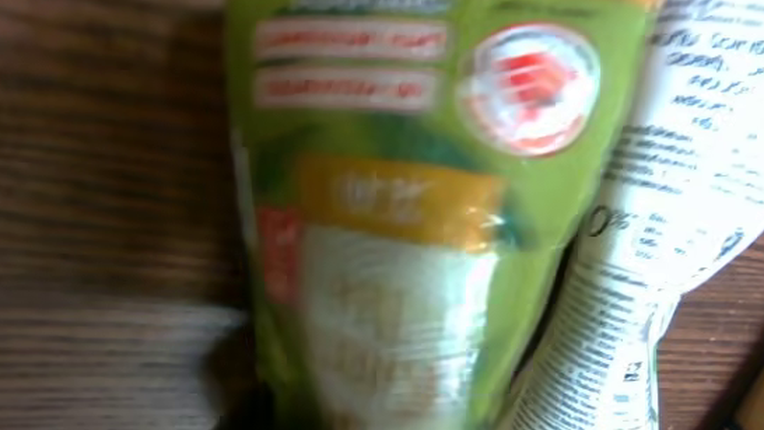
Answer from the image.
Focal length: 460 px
**Question:** Q: lateral offset of the long packet located at <687, 202> from the end effector's fingertips. (in m) Leave out the unit. Count right as positive.
**Answer:** 0.069

**Question:** Would the hand remain short of the long packet located at <687, 202> following a 0.024 m forward move along its axis? True or false?
**Answer:** False

**Question:** What's the fingertip-to-target distance if the target is the green packet located at <433, 101> in m? Leave out the unit.
**Answer:** 0.064

**Question:** What's the image-vertical offset of the long packet located at <687, 202> from the gripper's line in the wrist camera in m? Leave out the unit. Use signs: + is up.
**Answer:** 0.041

